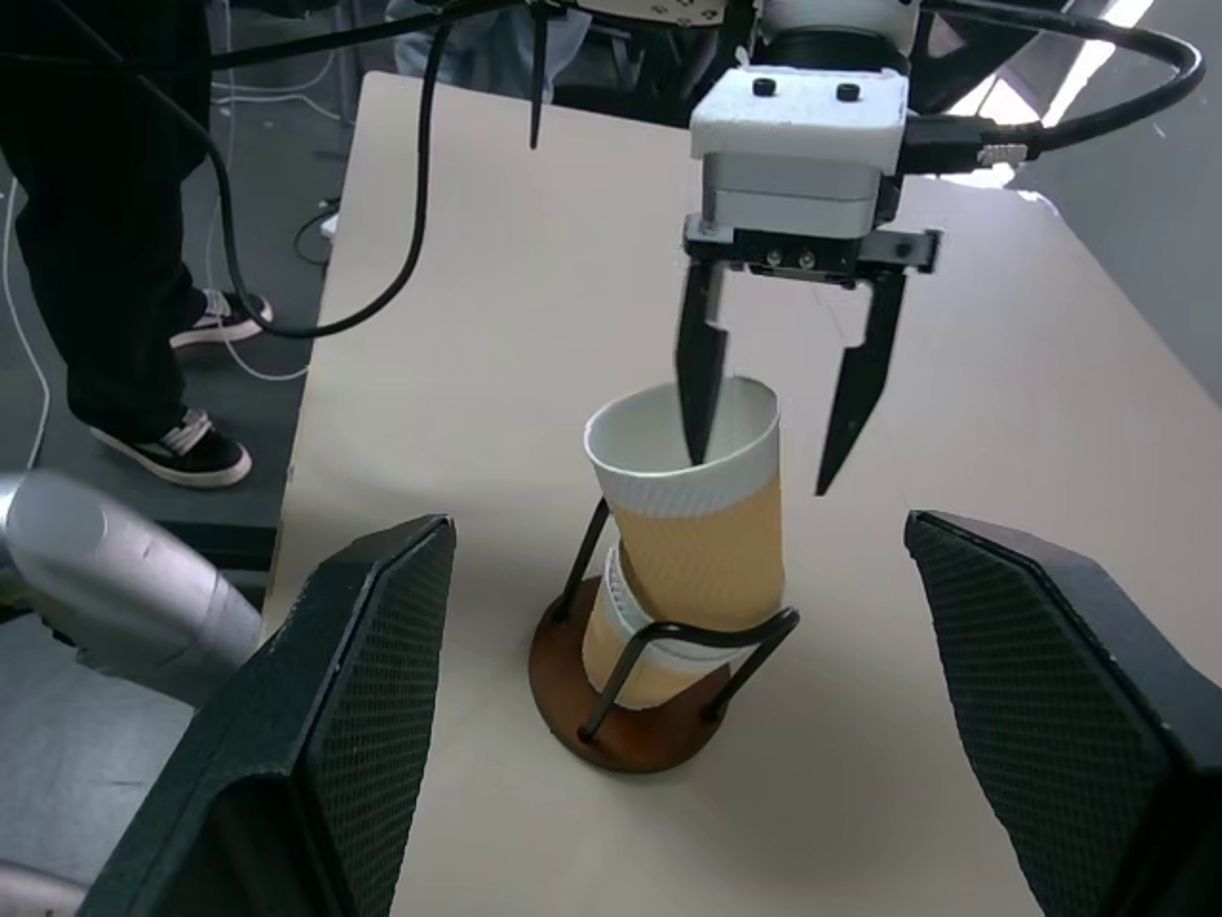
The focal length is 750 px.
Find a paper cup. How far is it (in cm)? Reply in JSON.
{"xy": [697, 526], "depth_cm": 25.3}
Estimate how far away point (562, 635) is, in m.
0.373
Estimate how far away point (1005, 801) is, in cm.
8.0
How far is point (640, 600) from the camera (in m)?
0.288
